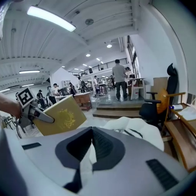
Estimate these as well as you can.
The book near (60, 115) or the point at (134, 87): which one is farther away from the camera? The point at (134, 87) is the farther one.
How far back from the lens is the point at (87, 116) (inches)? Close to 78.1 inches.
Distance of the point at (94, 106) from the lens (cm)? Around 260.3 centimeters.
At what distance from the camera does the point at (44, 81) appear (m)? 4.139 meters.
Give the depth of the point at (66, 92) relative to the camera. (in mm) Roughly 3685 millimeters.
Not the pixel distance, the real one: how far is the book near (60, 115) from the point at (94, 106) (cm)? 239.1 centimeters or so.
